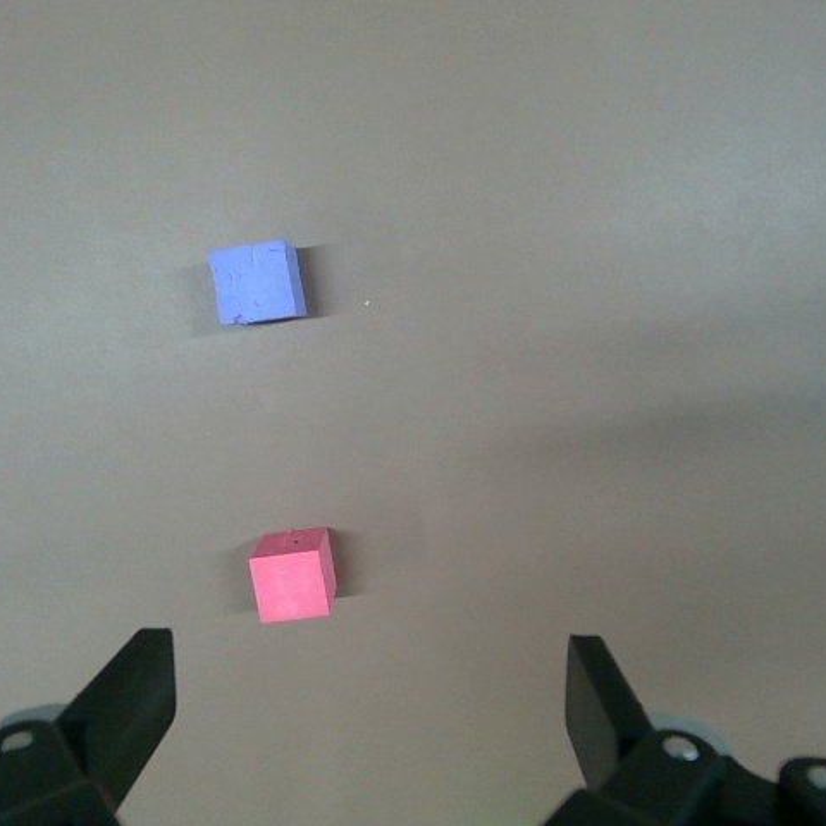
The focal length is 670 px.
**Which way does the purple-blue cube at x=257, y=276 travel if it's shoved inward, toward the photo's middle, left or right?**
right

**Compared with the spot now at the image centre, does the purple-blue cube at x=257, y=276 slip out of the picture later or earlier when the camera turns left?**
later

